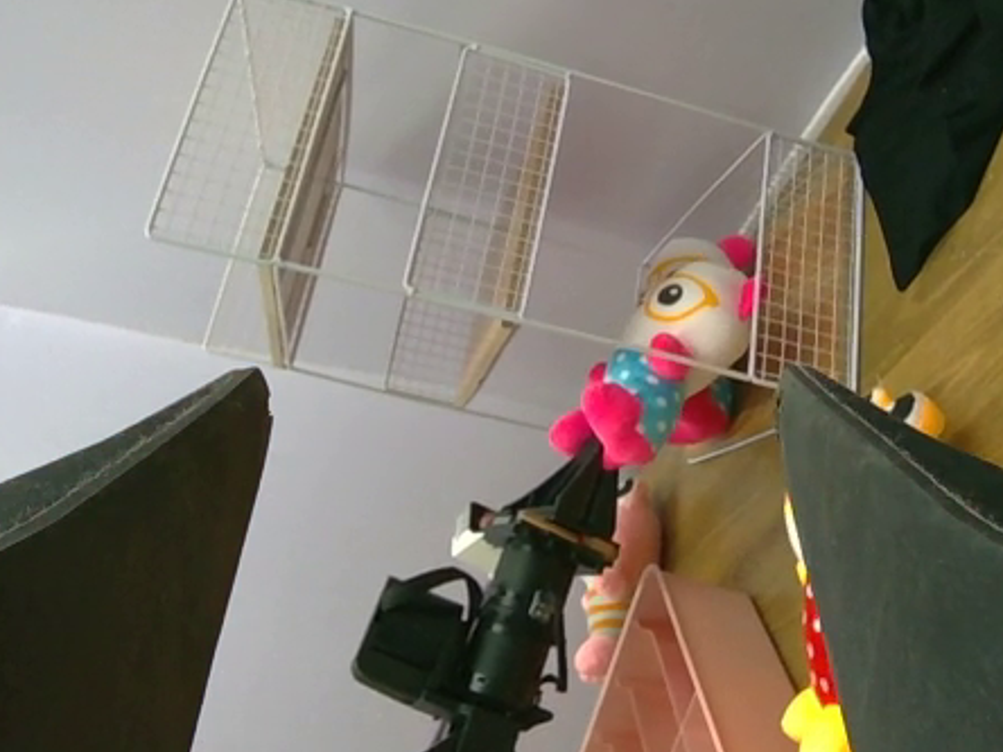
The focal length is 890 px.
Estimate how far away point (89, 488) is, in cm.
9.6
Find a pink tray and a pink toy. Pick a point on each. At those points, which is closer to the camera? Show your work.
Pink tray: pixel (681, 739), depth ≈ 61.3 cm
Pink toy: pixel (635, 520), depth ≈ 90.0 cm
Comparison: 61.3 < 90.0
Answer: pink tray
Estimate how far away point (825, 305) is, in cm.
67.8
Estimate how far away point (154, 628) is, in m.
0.107
